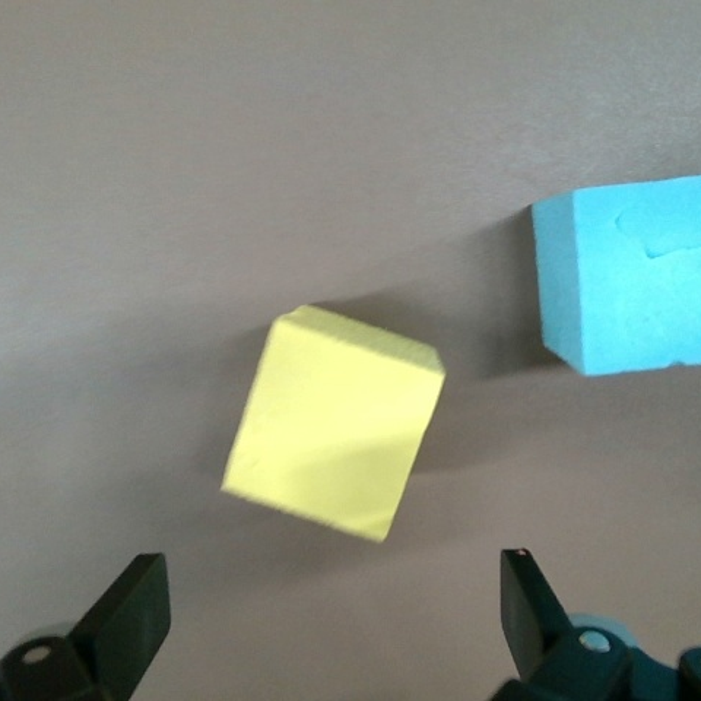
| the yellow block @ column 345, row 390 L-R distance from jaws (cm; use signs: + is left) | -0.2 |
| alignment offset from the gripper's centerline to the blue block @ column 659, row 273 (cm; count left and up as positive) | (-10.0, 8.3) |
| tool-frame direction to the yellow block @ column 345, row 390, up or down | up |
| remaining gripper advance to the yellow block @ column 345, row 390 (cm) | 2.8 |
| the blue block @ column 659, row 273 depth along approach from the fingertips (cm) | 2.0 |
